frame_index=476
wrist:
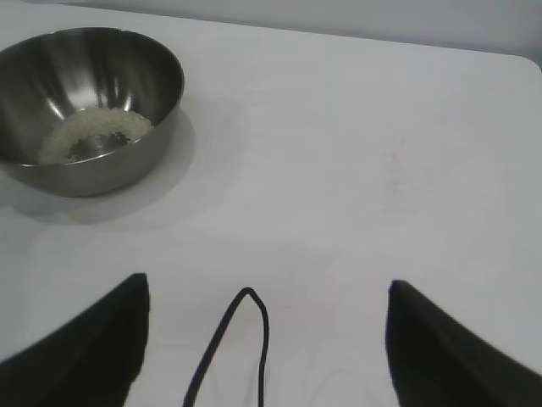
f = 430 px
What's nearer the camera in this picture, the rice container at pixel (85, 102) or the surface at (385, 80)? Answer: rice container at pixel (85, 102)
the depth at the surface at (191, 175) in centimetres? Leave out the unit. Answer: 45.5
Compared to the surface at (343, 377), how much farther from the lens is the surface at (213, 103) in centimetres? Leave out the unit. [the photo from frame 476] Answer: 22.7
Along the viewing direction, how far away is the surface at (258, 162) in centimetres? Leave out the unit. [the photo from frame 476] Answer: 47.1
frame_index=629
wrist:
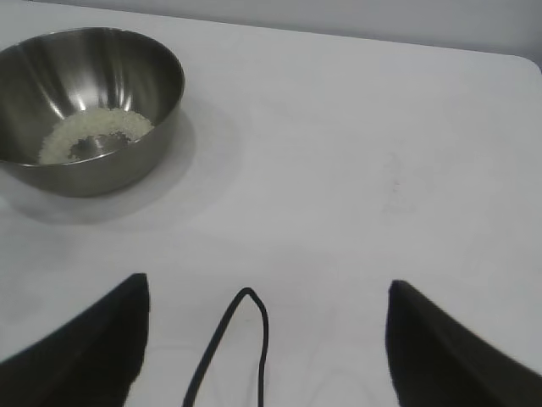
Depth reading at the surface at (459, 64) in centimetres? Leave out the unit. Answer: 62.3
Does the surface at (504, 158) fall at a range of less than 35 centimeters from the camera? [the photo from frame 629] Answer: no
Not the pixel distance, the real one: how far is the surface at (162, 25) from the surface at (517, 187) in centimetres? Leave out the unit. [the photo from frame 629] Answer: 55.0
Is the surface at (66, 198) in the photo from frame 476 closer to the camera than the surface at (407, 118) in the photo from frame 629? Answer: yes
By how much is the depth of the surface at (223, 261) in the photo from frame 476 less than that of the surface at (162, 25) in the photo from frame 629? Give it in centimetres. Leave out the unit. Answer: 30.4
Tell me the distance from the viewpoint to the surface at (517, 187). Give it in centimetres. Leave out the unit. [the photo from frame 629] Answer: 45.6
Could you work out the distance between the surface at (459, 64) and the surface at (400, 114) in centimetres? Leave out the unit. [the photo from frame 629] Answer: 16.3
